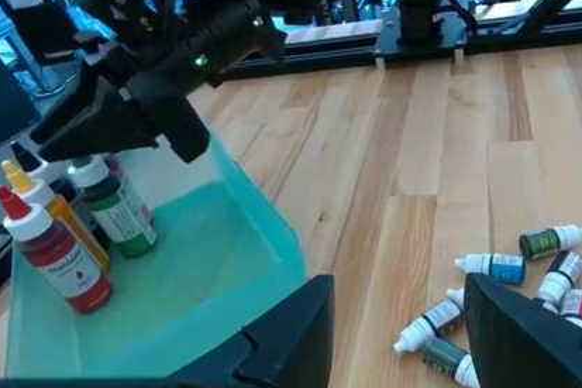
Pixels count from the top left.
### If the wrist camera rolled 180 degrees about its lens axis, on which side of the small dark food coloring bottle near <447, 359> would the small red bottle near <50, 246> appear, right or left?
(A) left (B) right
(B) right

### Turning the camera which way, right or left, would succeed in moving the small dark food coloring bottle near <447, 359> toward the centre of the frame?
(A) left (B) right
(B) right

